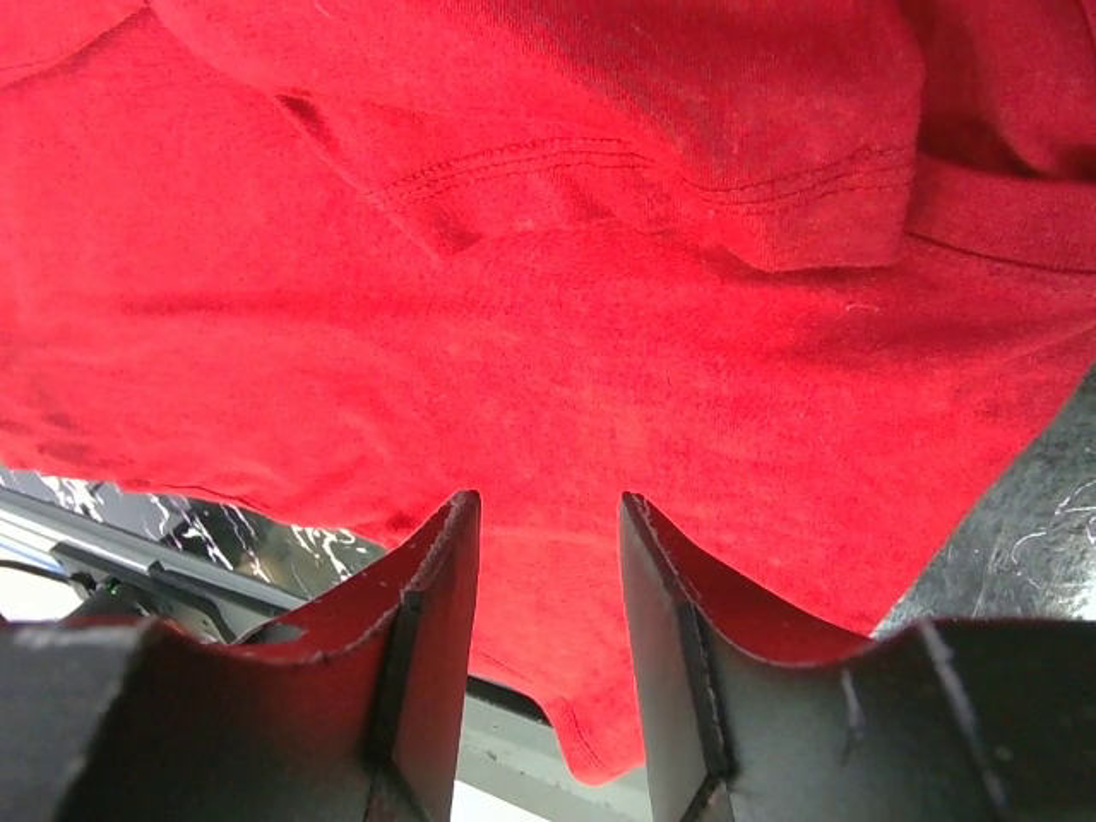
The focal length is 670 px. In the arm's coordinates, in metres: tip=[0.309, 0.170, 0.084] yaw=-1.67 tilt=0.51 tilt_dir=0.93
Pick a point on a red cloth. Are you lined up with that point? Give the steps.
Red cloth: at (348, 261)
Where the gripper would land: (653, 357)
Error right in the picture ≈ -0.112 m
Error up in the picture ≈ 0.013 m
Picture right, in the arm's axes = (cos(yaw), sin(yaw)) = (cos(-1.67), sin(-1.67)) = (-0.099, -0.995)
Picture up, in the arm's axes = (-sin(yaw), cos(yaw)) = (0.995, -0.099)
Move = error right × picture right + error up × picture up = -0.112 × (-0.099, -0.995) + 0.013 × (0.995, -0.099) = (0.024, 0.110) m
Target = tip + move = (0.309, 0.170) + (0.024, 0.110) = (0.333, 0.280) m
Distance to move = √(0.024² + 0.110²) = 0.113 m
Lined up (within 0.02 m)? 0.113 ≥ 0.02, so no
